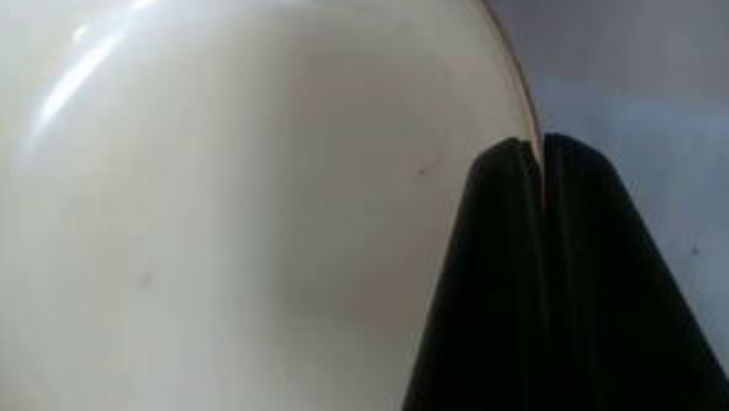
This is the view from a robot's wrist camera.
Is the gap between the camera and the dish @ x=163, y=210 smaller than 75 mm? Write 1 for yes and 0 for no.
0
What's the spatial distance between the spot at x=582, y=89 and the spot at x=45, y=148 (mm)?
512
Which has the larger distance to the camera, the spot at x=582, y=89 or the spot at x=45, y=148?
spot at x=582, y=89
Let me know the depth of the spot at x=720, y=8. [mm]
581
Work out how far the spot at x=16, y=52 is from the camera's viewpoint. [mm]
189
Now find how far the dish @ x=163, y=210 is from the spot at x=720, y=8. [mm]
529
